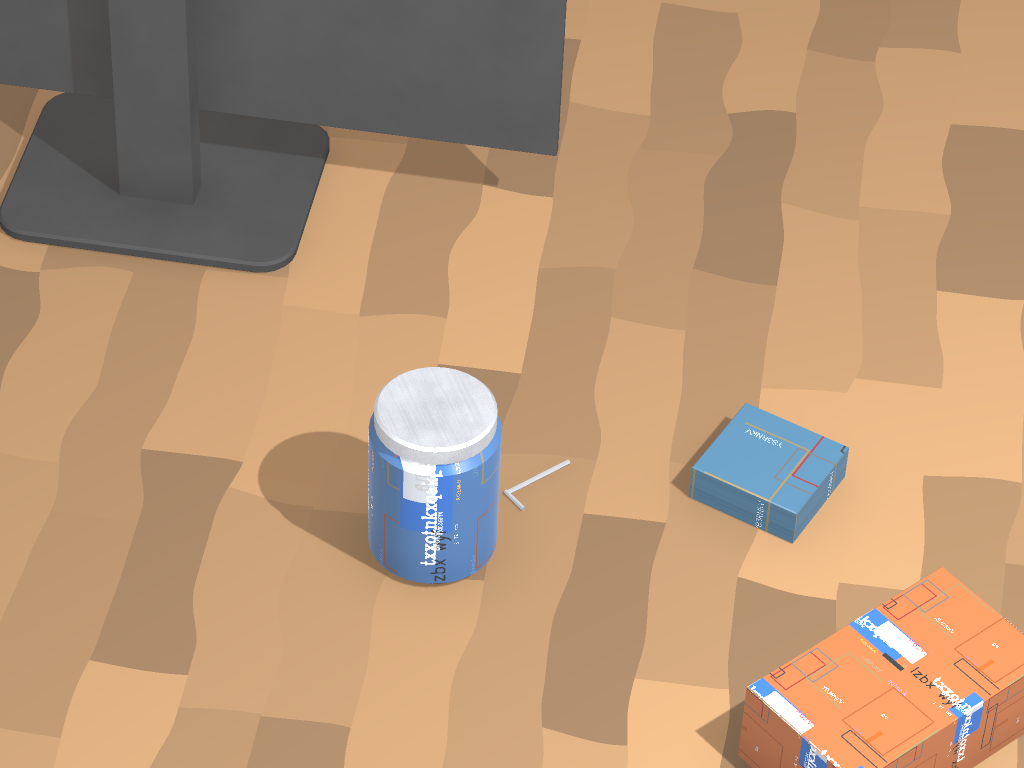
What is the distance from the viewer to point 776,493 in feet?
7.095

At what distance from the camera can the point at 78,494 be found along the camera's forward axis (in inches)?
85.83

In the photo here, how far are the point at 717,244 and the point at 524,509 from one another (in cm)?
31.1

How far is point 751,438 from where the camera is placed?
2.200m

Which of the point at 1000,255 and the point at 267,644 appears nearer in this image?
the point at 267,644

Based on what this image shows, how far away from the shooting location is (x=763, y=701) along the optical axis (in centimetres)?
198.2

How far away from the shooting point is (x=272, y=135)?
244.7cm

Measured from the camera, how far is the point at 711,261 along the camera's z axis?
2.376 metres

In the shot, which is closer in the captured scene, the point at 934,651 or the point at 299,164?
the point at 934,651

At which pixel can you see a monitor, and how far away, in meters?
(252,110), 2.351 meters

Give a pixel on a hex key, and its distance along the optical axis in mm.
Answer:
(531, 481), 2201 mm

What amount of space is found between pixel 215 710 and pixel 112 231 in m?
0.457

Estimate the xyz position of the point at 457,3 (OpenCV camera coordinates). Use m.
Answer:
(-0.038, -0.263, 2.256)

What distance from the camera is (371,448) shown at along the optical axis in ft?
6.825

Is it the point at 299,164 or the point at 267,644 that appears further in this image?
the point at 299,164

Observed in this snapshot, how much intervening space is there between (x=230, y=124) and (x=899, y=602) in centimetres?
69.5

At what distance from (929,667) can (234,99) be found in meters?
0.682

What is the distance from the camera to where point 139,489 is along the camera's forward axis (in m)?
2.185

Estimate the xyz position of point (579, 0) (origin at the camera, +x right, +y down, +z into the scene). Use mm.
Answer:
(54, -305, 2601)
